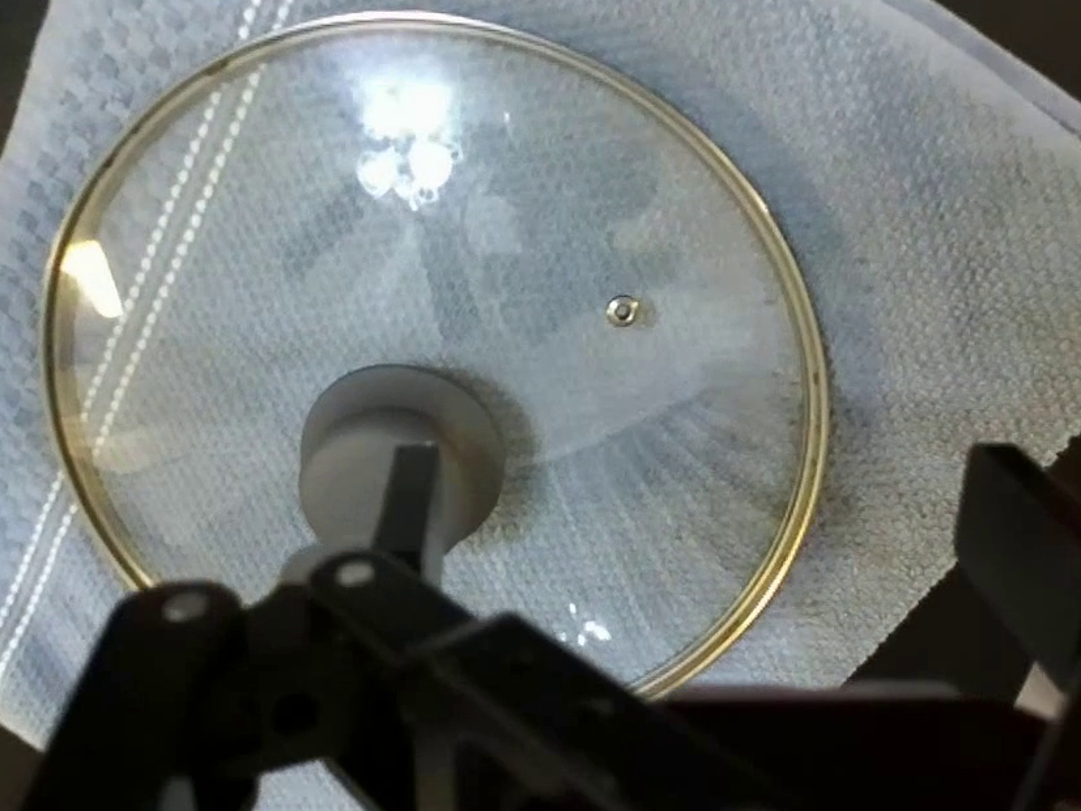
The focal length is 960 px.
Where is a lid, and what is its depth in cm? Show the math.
Pixel: (407, 194)
Endpoints: (58, 251), (825, 411)
Apparent span = √((825 - 58)² + (411 - 251)²) = 784 px
Real span ≈ 25.9 cm
Distance = focal length · real span / apparent span = 960 · 25.9 / 784 = 31.7 cm
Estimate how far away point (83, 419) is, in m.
0.34
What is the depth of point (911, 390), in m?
0.30
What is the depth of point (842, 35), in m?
0.27
